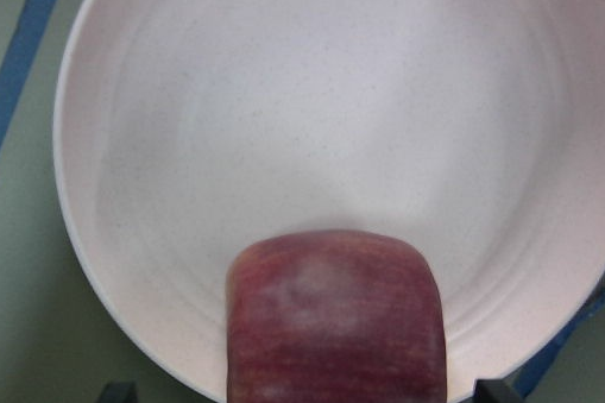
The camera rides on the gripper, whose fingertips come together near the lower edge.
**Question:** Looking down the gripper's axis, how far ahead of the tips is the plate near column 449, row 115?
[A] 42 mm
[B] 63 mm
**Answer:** [B] 63 mm

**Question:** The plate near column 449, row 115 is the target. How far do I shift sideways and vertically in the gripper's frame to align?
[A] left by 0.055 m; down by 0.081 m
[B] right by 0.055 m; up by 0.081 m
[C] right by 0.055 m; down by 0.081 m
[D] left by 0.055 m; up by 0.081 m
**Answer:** [B] right by 0.055 m; up by 0.081 m

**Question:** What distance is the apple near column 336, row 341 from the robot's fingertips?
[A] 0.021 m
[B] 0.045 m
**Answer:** [A] 0.021 m

